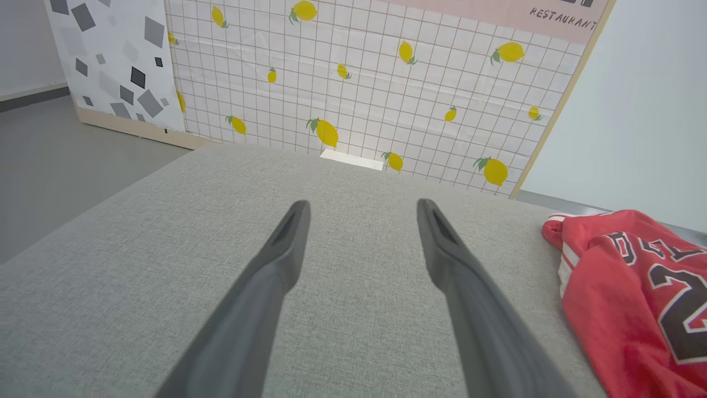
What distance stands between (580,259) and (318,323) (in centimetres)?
25.1

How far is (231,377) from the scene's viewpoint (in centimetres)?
5.1

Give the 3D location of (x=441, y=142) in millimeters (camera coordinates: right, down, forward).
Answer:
(288, -147, 877)

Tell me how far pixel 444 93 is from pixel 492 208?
0.53 m

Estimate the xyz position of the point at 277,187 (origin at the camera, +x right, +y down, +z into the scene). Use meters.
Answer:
(-0.096, 0.000, 0.341)

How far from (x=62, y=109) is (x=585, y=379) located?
199.2 centimetres

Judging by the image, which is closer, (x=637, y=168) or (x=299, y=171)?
(x=299, y=171)

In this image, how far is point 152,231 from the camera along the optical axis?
256mm

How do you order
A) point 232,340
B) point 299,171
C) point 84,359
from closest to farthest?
1. point 232,340
2. point 84,359
3. point 299,171

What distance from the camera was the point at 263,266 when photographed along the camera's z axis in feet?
0.25

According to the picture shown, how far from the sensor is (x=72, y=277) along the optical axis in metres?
0.20

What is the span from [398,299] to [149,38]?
1.14 metres

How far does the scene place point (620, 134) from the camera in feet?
3.02

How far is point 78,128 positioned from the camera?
1.12 meters

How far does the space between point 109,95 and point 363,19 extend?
1.05 m

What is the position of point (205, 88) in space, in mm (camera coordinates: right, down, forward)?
(-522, -349, 936)

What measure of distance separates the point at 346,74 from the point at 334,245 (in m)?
0.69

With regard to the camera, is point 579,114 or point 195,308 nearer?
point 195,308

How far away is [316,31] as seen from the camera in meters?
0.78

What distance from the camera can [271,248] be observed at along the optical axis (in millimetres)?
82

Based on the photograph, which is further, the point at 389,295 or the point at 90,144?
the point at 90,144

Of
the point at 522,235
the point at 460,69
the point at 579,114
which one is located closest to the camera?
the point at 522,235

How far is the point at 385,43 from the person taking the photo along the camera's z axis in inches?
30.18
